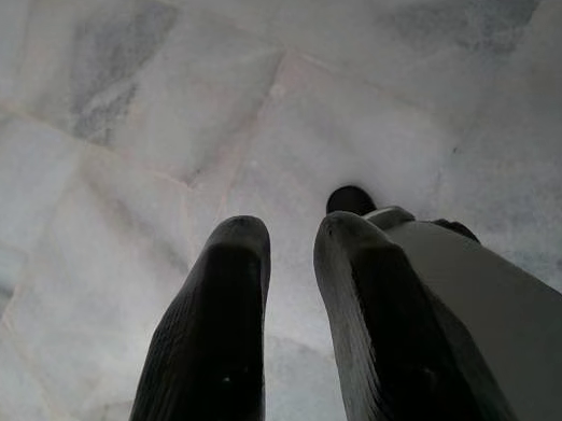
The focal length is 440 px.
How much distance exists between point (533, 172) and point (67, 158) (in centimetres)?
72.3

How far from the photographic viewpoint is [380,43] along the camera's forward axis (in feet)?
2.050

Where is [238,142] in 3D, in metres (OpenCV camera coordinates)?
(-0.066, -0.104, 0.671)

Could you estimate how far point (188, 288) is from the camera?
0.233 ft

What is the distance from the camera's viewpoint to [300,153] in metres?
0.654

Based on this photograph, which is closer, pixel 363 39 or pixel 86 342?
pixel 363 39

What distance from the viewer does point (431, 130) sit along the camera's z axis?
2.037 ft

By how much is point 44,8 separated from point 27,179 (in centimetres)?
30.1

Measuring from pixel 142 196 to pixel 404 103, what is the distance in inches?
16.95

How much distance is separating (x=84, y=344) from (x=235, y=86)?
0.518 metres

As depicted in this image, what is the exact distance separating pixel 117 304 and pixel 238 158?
329 mm

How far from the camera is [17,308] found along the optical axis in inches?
30.86

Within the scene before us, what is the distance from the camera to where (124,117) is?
0.705 metres

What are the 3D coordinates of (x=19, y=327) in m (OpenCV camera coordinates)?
(-0.482, 0.217, 0.786)

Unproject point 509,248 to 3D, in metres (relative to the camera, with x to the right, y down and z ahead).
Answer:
(0.314, 0.052, 0.615)

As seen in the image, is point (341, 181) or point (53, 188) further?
point (53, 188)

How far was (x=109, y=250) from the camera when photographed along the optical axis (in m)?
0.732

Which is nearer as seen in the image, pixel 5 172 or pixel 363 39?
pixel 363 39

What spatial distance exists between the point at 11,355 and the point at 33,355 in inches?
1.99

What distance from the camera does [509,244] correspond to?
0.615 meters

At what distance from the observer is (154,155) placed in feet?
2.297
